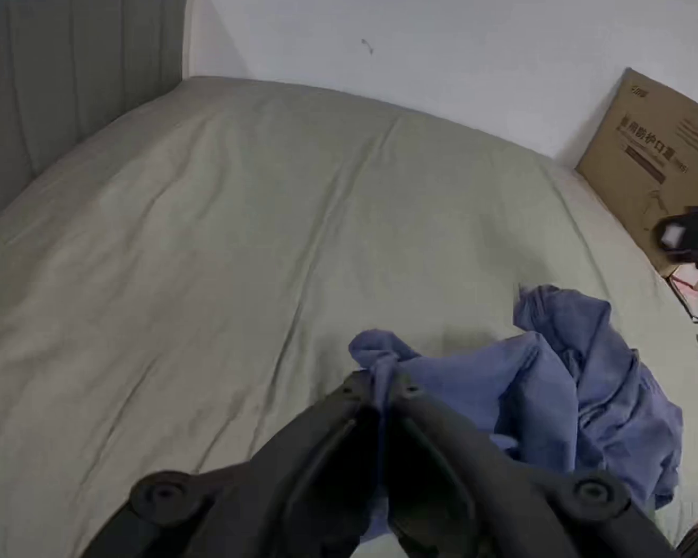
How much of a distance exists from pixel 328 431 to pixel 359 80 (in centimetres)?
97.7

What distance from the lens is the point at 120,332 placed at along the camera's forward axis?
9.03 inches

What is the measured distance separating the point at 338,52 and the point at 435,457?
986 mm

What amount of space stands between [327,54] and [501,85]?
22.49 inches

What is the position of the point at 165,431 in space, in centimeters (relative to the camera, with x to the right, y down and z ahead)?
(-14.3, 12.0, 19.0)

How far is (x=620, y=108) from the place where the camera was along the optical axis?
2.172ft

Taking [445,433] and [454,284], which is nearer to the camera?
[445,433]

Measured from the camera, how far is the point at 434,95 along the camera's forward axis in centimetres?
81.4

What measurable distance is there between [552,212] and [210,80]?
3.380 ft

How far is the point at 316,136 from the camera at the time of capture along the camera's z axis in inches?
21.74

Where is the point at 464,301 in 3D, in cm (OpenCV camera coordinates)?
(13.6, 2.9, 33.9)

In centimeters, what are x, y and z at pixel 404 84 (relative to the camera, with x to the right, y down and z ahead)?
(16.4, -60.6, 79.8)

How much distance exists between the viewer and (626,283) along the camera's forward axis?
0.452m

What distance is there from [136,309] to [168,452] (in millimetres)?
138

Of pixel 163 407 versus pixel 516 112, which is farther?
pixel 516 112

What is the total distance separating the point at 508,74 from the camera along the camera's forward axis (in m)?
0.724

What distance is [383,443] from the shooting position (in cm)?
9.1

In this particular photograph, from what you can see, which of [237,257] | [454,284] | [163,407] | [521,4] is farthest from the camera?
[521,4]

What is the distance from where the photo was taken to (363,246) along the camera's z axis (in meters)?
0.368

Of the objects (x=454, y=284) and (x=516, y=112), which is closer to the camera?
(x=454, y=284)

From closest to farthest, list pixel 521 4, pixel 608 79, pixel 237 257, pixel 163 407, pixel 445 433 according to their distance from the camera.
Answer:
pixel 445 433 < pixel 163 407 < pixel 237 257 < pixel 521 4 < pixel 608 79

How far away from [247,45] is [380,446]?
1045 millimetres

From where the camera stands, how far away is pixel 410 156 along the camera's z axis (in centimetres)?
57.5
